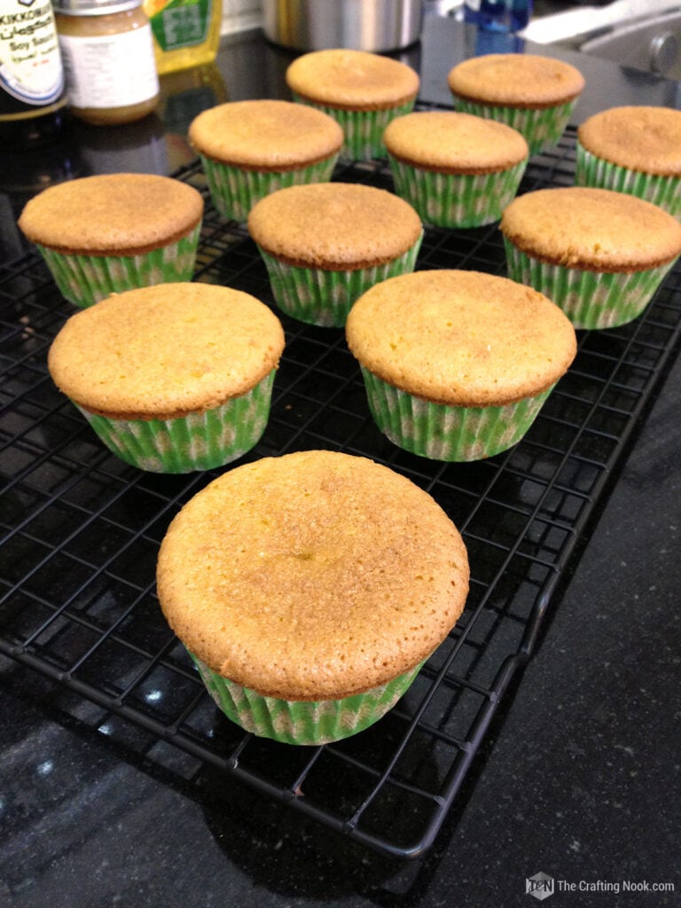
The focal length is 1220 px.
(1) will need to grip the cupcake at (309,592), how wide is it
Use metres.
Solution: About 0.071 m across.
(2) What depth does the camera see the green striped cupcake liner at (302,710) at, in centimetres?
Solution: The green striped cupcake liner at (302,710) sits about 29.4 cm away.
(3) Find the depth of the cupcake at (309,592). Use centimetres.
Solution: Depth: 29.9 cm.
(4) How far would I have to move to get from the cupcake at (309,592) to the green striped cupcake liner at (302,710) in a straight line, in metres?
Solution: Just about 0.028 m.
